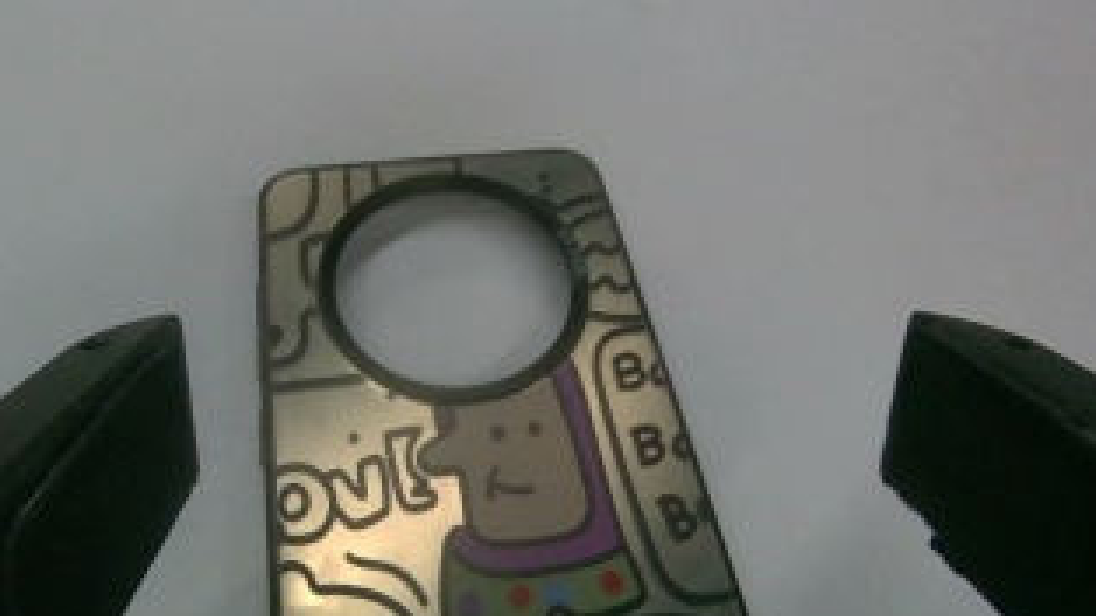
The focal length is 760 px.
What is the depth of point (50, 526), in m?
0.064
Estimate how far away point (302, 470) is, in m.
0.137
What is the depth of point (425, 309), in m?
0.168
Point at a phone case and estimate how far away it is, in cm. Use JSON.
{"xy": [502, 568], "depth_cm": 12.9}
